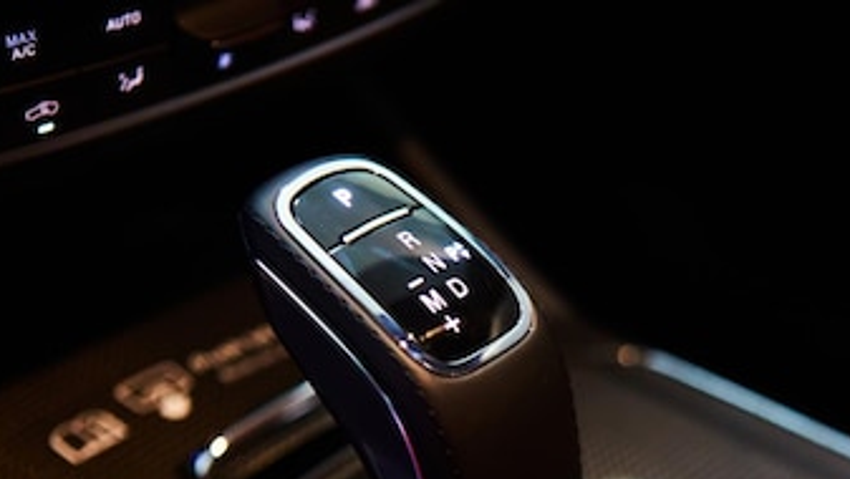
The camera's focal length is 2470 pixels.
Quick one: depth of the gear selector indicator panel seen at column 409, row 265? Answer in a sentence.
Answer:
From where the picture was taken, the gear selector indicator panel seen at column 409, row 265 is about 0.511 m away.
